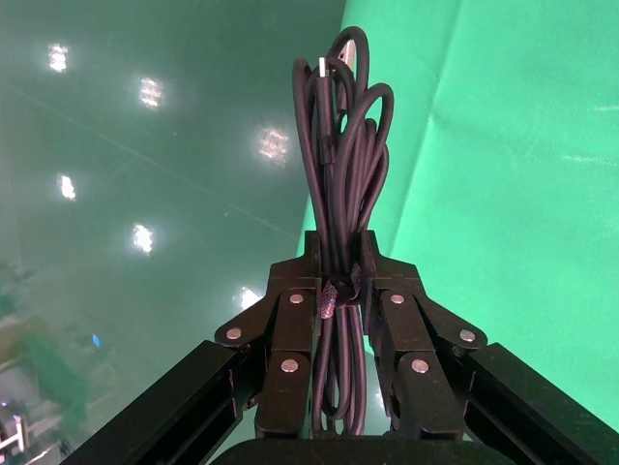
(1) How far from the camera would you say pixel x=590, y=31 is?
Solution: 315 mm
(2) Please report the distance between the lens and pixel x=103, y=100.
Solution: 676 mm
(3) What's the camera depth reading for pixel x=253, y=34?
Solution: 483 mm
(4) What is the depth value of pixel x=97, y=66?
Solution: 660 mm
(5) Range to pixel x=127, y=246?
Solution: 776 mm
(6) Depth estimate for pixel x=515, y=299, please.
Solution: 408 mm
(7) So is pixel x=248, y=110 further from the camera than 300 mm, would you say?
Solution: yes
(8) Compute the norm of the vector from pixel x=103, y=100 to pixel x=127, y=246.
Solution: 257 mm
